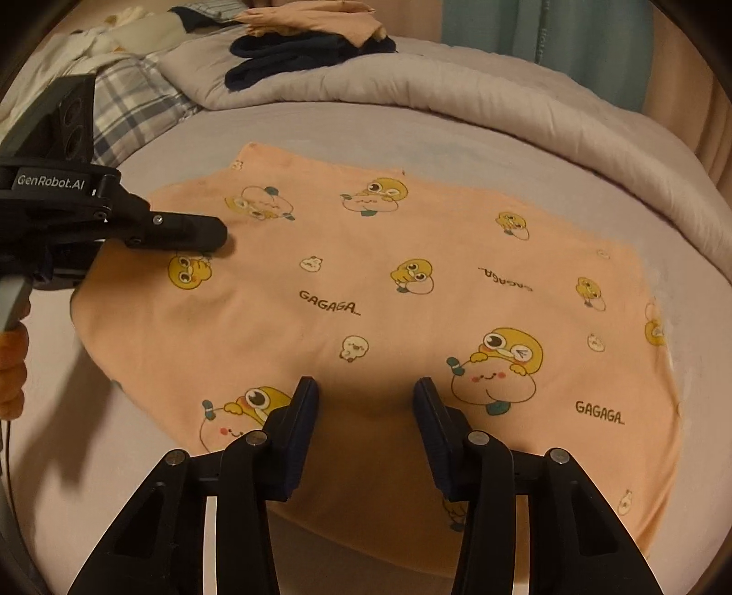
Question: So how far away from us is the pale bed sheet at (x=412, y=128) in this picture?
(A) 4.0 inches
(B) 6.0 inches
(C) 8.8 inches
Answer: C

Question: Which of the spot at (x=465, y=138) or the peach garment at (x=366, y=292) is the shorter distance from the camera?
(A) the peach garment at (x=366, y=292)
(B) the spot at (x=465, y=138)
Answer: A

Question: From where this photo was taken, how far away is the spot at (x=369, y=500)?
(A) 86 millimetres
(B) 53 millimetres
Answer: A

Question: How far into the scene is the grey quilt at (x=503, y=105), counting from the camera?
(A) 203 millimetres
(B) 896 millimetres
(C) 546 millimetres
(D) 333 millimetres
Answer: A

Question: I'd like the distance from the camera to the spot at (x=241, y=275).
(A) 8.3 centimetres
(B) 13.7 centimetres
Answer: B

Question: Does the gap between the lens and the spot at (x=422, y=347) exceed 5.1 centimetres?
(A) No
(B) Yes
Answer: B

